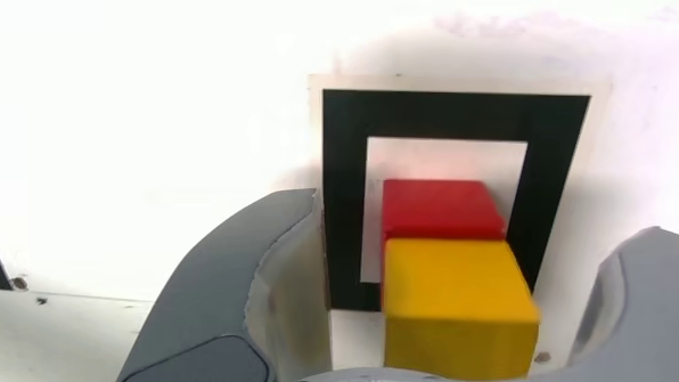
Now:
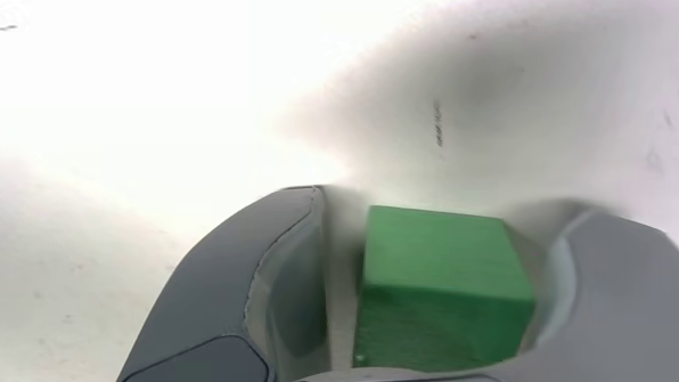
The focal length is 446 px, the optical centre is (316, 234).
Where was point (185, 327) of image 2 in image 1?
on the gripper
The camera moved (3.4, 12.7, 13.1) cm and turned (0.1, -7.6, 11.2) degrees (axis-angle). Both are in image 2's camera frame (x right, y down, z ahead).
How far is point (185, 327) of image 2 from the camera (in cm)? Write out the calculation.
Same point in image 1: it moves with the camera, so can't triangulate
Depth by eye ≈ 7.9 cm
